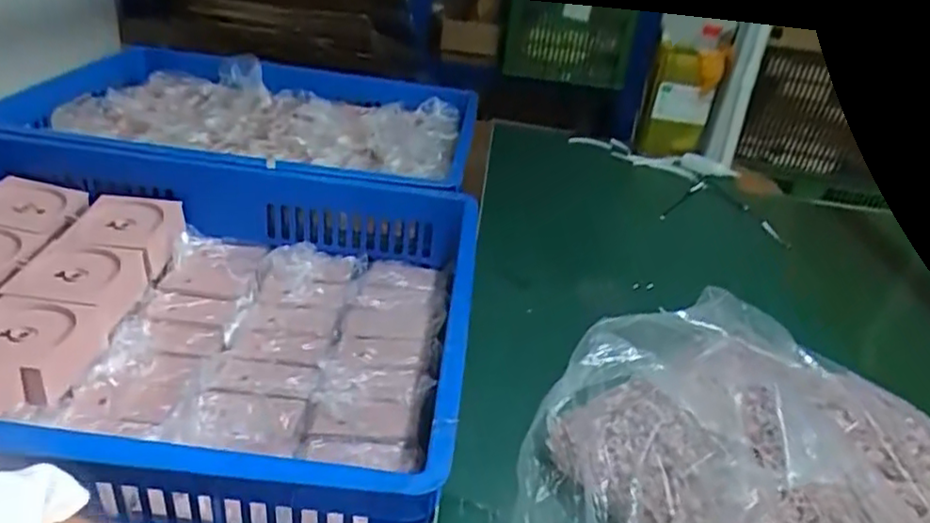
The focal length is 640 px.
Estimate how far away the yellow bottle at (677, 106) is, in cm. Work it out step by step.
Edges: (693, 50), (663, 156)
Physical size: about 19.6 cm
Apparent size = sqrt((693 - 663)^2 + (156 - 50)^2) = 110 px
Distance = focal length * physical size / apparent size = 640 * 19.6 / 110 = 114.0 cm
